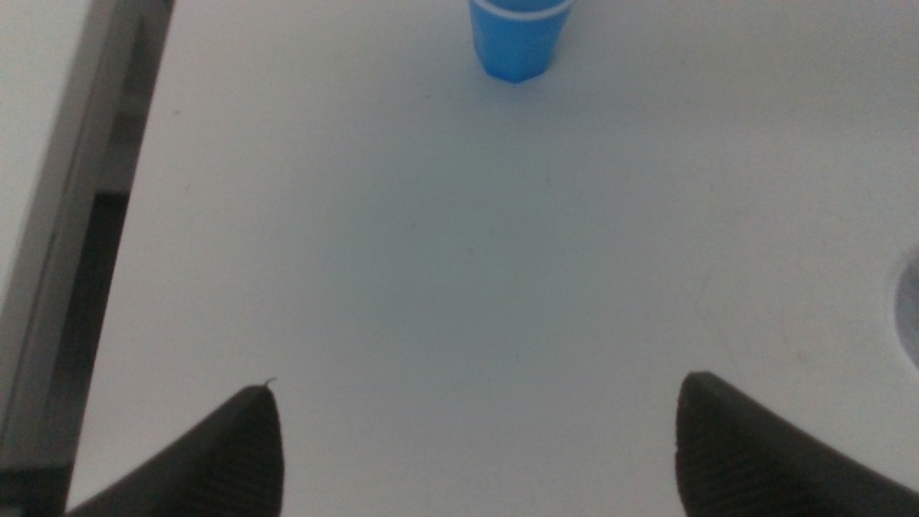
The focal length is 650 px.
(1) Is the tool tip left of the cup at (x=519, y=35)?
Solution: yes
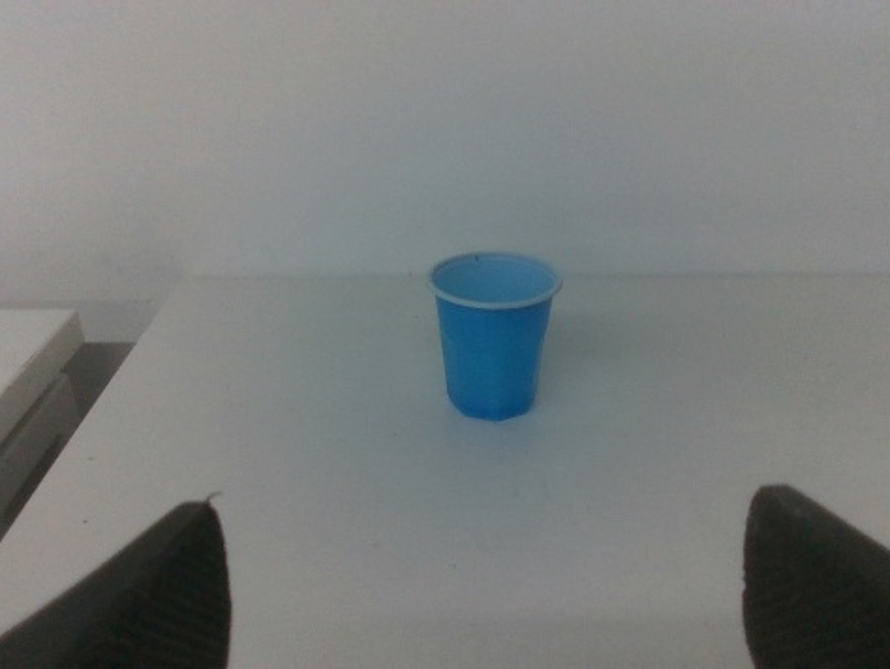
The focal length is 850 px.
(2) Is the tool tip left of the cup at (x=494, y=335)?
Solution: yes
